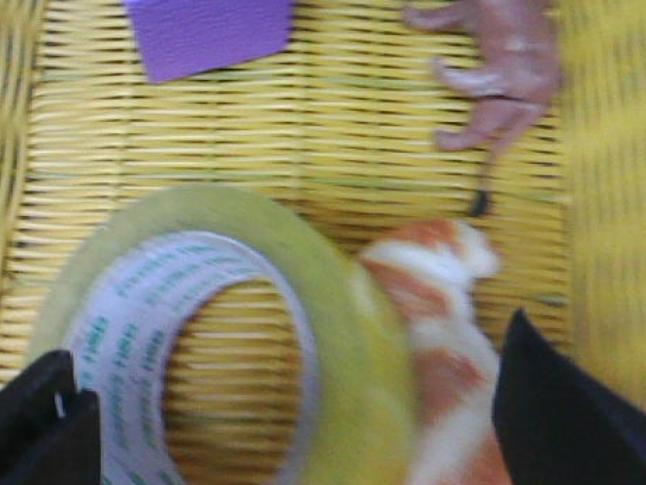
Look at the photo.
Please report the distance between the lens and the surface at column 69, row 220. Report lengths in inches. Just the number.
Answer:
10.3
Please report the distance between the lens and the surface at column 408, row 414. Report lengths in inches. Just the number.
Answer:
7.6
Please report the distance between the lens and the surface at column 91, row 251. Report lengths in inches. Just the number.
Answer:
8.3
Please report the distance between the lens and the surface at column 489, row 103. Report lengths in inches. Just the number.
Answer:
11.0
Please report the distance between the lens and the surface at column 590, row 187. Report lengths in inches. Just the number.
Answer:
10.8
Please report the distance between the lens and the surface at column 583, row 457. Report lengths in inches. Just the number.
Answer:
3.6
Compute the depth of the surface at column 307, row 419 in camera coordinates. Report lengths in inches. Just the number.
Answer:
7.0
